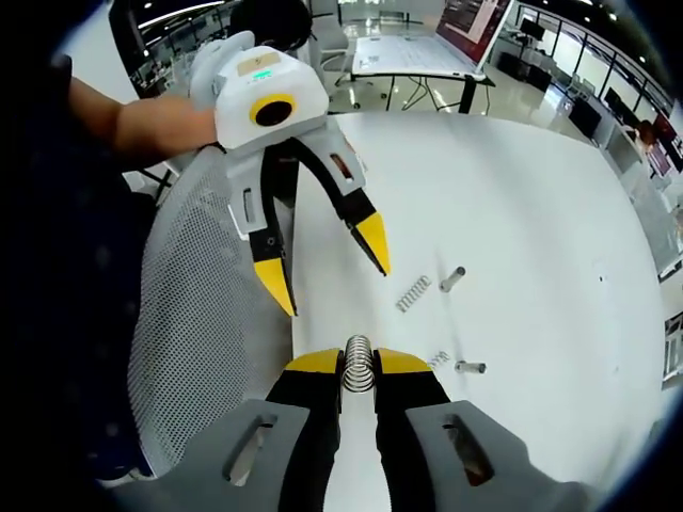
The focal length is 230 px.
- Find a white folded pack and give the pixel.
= Not in the image
